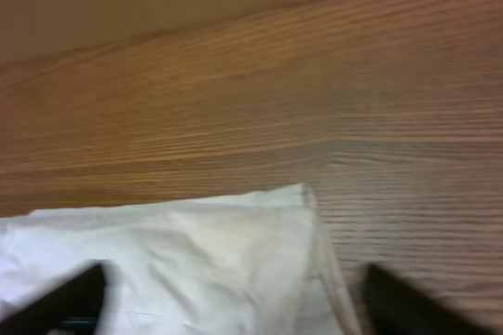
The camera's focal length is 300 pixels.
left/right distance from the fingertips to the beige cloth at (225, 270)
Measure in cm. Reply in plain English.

Should be 0.7 cm left.

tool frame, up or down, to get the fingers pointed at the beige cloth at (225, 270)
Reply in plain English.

The gripper should go down.

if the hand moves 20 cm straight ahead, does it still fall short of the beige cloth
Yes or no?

No.

